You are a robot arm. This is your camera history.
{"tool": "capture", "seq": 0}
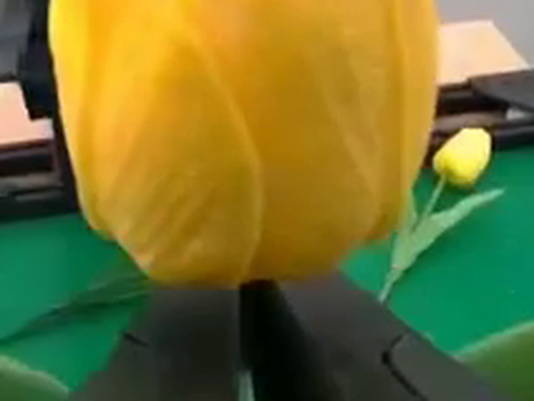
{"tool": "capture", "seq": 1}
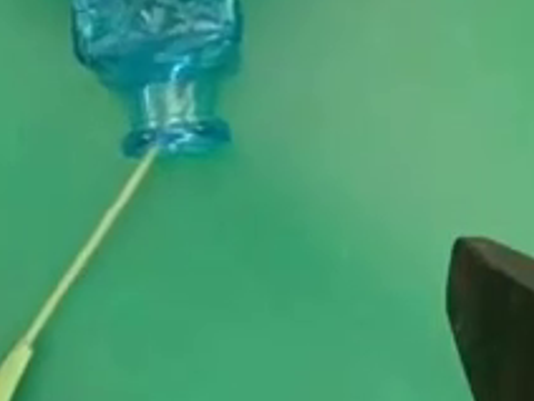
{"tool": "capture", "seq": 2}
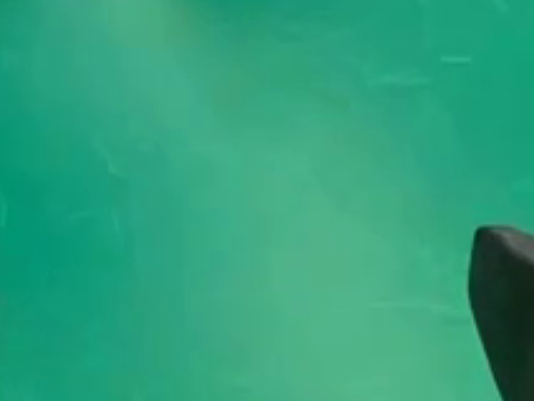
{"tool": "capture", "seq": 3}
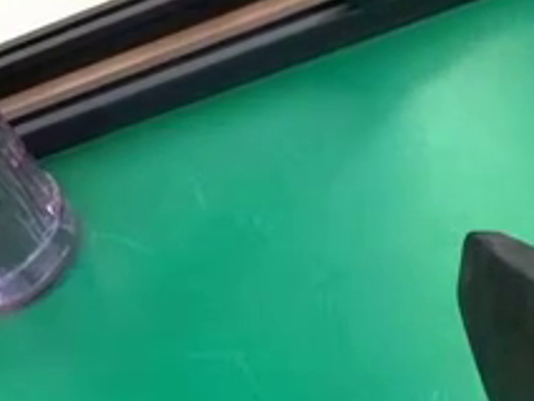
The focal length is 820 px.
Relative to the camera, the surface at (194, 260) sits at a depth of 326 mm.
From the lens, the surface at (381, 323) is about 293 mm away.
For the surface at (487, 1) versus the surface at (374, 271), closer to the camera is the surface at (374, 271).
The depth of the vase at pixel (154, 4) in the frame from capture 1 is 339 mm.
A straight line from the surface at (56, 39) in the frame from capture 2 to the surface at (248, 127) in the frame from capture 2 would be 108 mm long.
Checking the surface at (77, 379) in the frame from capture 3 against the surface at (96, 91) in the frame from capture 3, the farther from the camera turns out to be the surface at (96, 91) in the frame from capture 3.
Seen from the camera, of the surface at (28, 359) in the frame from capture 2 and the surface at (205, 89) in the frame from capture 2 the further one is the surface at (205, 89) in the frame from capture 2.
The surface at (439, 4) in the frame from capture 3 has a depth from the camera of 366 mm.
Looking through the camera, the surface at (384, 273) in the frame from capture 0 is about 596 mm away.
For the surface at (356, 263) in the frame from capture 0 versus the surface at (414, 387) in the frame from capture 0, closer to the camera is the surface at (414, 387) in the frame from capture 0.
